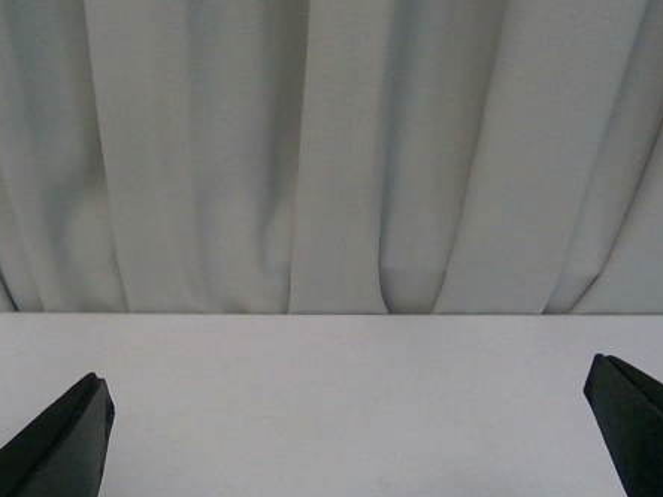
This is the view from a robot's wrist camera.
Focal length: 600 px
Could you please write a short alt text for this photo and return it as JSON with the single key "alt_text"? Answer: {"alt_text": "An empty white surface in front of pale grey curtains, with dark gripper fingers at the lower corners"}
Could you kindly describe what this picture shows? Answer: The picture shows a bare, pale tabletop with a pleated light grey curtain behind it and two dark gripper fingertips reaching in from the bottom left and right.
Taking 0.2 metres as the threshold, is the white table at column 335, row 403 beyond it from the camera? Return a boolean. Answer: True
Is it the spot at column 14, row 300 or the spot at column 139, row 211 that's closer to the camera? Answer: The spot at column 139, row 211.
I want to know how far the spot at column 324, row 72 is from the camera. (Unit: meters) A rough figure will do. Answer: 0.38 metres.
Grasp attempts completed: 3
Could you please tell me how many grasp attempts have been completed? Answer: 3 grasp attempts have been completed.
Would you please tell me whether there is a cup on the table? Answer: No, there is no cup on the table.
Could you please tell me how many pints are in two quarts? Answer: Four pints
